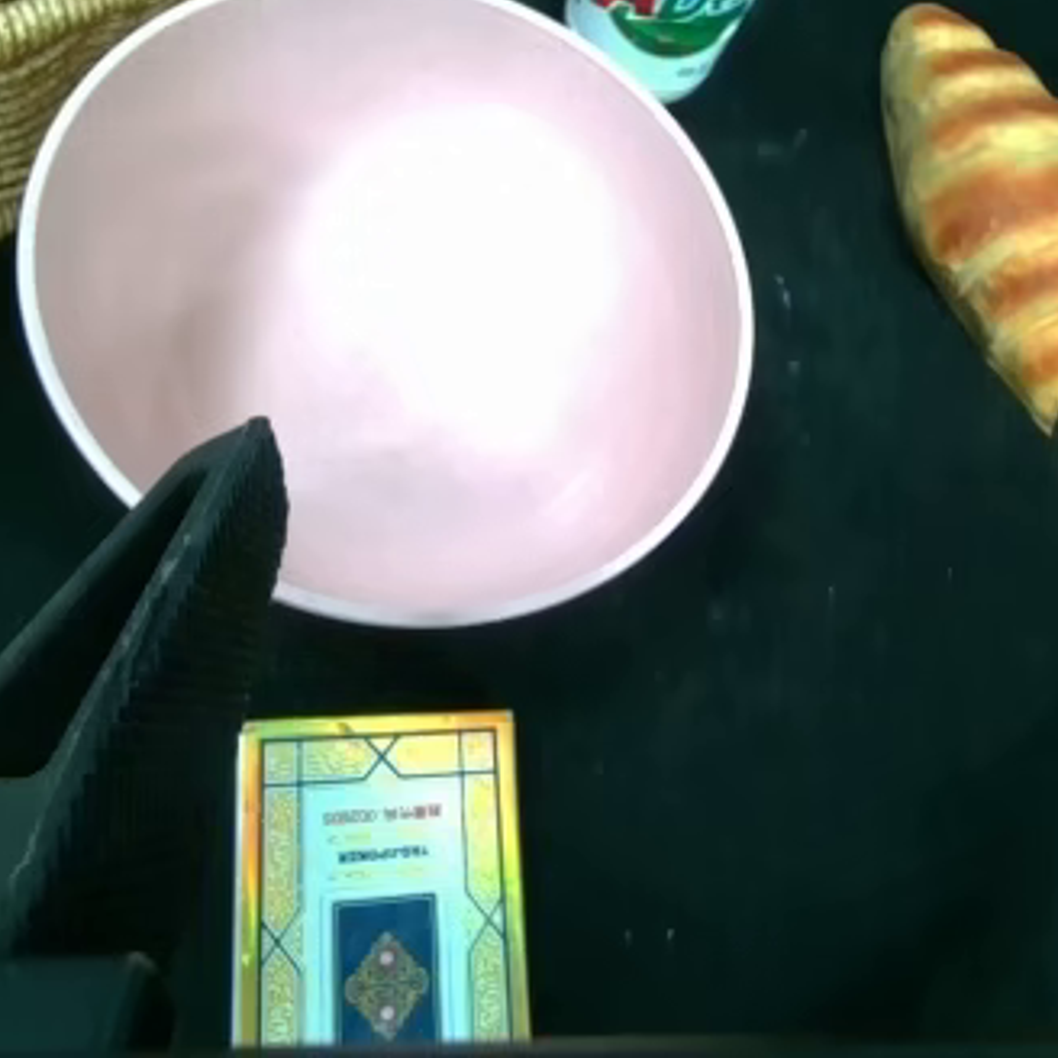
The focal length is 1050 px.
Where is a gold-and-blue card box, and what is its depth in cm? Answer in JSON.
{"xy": [379, 798], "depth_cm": 22.7}
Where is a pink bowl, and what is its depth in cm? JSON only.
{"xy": [385, 240], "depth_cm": 27.4}
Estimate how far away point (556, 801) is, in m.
0.252
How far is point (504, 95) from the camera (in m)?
0.258
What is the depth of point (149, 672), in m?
0.081
